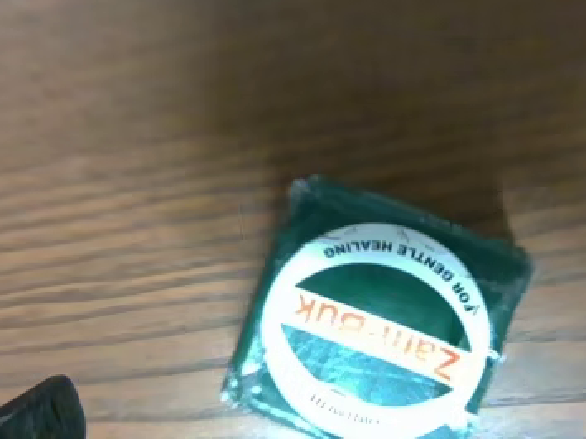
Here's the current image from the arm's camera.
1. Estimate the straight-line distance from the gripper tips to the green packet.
0.037 meters
